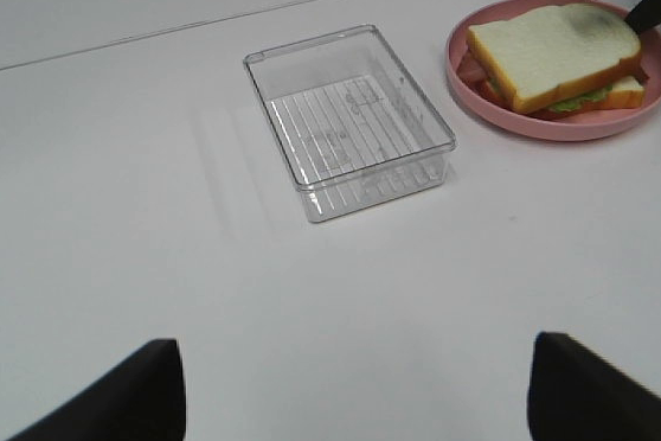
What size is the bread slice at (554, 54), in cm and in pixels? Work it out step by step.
True size: about 13.8 cm
Opposite edges: (488, 72), (633, 33)
Size in the image = sqrt((633 - 488)^2 + (72 - 33)^2) = 150 px
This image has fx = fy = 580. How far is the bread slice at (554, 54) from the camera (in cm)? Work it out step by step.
Depth = focal length * true size / size in the image = 580 * 13.8 / 150 = 53.4 cm
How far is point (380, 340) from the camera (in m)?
0.401
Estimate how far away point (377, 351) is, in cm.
39.6
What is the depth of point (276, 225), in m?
0.474
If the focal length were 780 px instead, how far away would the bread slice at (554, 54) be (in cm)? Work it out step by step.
Depth = focal length * true size / size in the image = 780 * 13.8 / 150 = 71.8 cm
